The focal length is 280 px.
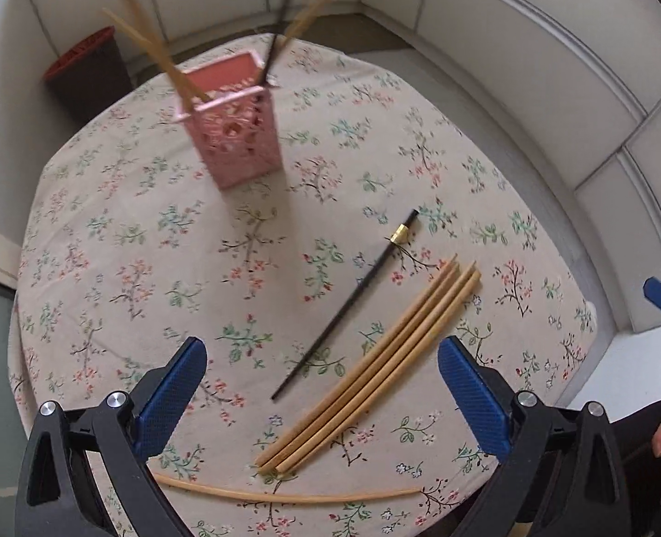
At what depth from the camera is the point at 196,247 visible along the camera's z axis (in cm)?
23.3

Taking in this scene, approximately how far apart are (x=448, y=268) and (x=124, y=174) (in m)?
0.361

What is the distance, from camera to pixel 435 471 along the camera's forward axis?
0.179 meters

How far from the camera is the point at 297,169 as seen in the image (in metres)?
0.264

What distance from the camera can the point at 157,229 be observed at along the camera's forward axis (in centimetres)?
23.7

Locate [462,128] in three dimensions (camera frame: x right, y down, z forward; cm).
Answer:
(37.0, -38.7, 66.4)

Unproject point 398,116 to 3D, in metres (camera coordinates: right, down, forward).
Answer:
(0.081, -0.180, 0.298)

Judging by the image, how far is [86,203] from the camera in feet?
0.800

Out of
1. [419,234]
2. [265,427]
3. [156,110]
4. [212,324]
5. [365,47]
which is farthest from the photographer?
[365,47]

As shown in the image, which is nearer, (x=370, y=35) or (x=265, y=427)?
(x=265, y=427)

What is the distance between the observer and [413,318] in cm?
21.9

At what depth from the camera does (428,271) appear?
0.236 m

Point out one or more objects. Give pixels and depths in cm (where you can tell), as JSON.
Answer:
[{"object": "floral tablecloth", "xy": [106, 244], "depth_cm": 22.9}, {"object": "pink perforated holder", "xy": [238, 134], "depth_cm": 20.0}, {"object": "red liner", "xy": [81, 51]}, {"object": "black chopstick", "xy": [346, 302], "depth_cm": 22.2}]

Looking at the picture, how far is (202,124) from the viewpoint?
0.571ft

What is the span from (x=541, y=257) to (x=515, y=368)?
0.126 m

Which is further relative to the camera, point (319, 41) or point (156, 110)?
point (319, 41)

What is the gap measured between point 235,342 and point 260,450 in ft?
0.294

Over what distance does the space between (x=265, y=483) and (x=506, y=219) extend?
1.101 ft
